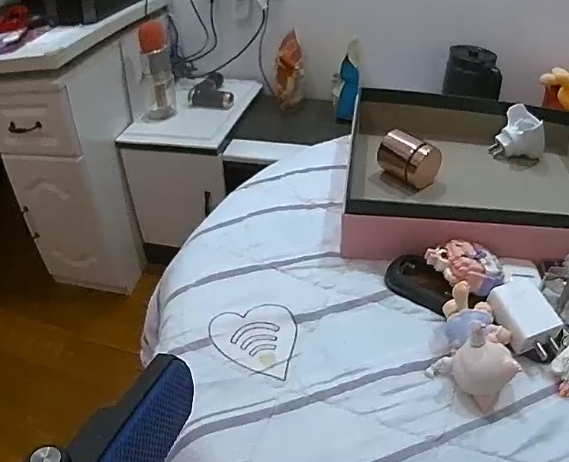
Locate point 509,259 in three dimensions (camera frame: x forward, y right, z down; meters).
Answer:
(0.371, 0.192, 0.026)

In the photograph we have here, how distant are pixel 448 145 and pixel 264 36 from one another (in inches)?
37.07

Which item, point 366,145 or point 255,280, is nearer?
point 255,280

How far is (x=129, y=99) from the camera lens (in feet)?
3.966

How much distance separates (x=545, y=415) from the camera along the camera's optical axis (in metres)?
0.265

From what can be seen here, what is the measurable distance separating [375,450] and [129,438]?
22.0 centimetres

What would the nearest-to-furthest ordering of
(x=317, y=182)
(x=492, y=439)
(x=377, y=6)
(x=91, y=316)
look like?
(x=492, y=439) < (x=317, y=182) < (x=377, y=6) < (x=91, y=316)

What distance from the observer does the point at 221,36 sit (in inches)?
52.35

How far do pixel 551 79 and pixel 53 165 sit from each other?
126.5 centimetres

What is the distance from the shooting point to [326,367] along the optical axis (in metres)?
0.314

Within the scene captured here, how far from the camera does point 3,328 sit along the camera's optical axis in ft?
4.125

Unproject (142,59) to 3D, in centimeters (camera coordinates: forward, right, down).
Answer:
(112.5, -38.3, -43.3)

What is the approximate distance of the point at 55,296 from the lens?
1359 mm

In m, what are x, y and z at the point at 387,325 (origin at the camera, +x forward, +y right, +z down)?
(0.340, 0.075, 0.071)

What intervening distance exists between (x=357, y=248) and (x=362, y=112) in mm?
228

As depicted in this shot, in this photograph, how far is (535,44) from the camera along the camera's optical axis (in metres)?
1.109

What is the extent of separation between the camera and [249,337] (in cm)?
33.7

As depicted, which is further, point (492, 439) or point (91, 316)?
point (91, 316)

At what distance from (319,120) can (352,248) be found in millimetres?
934

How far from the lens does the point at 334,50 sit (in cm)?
128.4

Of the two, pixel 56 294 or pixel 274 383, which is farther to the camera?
pixel 56 294

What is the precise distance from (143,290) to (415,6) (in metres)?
1.131

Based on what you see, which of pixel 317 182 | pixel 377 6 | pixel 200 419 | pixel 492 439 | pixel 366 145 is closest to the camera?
pixel 492 439
